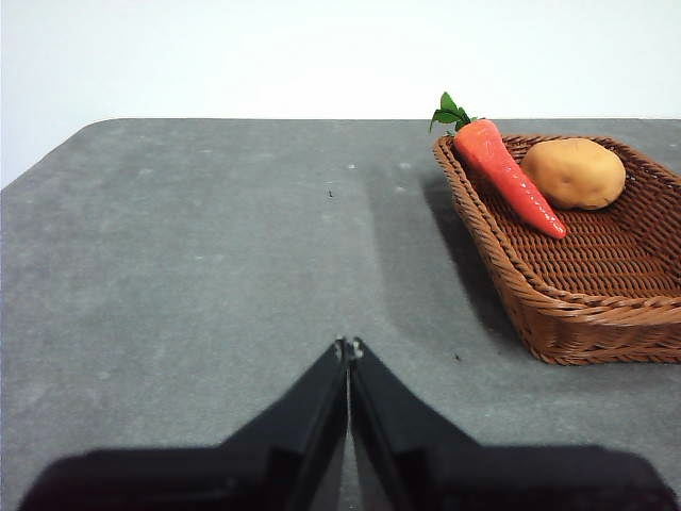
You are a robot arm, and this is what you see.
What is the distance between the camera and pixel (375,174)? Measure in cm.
55.3 cm

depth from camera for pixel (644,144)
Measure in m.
0.672 m

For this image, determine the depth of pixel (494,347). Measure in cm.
31.2 cm

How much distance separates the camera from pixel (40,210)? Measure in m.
0.454 m

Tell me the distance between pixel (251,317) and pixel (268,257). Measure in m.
0.078 m

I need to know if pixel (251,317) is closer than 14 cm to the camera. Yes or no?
no

